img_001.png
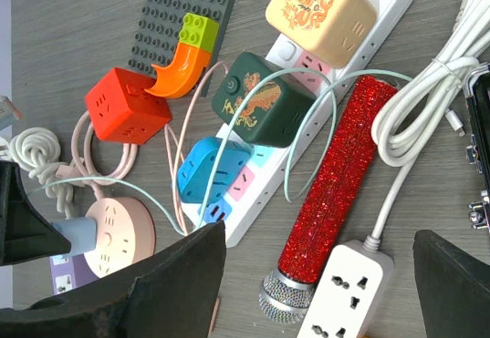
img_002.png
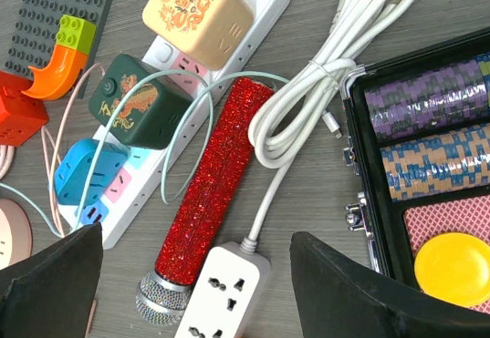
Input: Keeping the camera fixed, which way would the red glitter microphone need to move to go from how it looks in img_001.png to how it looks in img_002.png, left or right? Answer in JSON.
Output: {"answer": "left"}
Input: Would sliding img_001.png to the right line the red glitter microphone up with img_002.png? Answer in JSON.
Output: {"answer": "no"}
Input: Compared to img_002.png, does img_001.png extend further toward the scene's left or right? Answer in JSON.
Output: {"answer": "left"}
